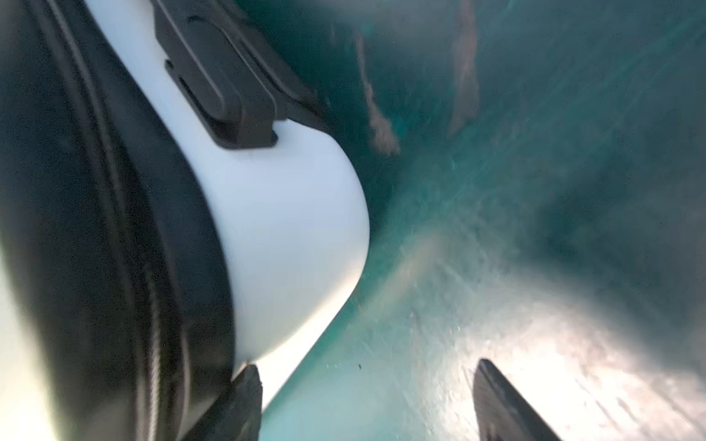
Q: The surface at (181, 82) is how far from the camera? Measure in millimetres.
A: 92mm
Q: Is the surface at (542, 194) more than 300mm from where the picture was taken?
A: no
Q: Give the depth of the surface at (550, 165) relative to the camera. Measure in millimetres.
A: 105mm
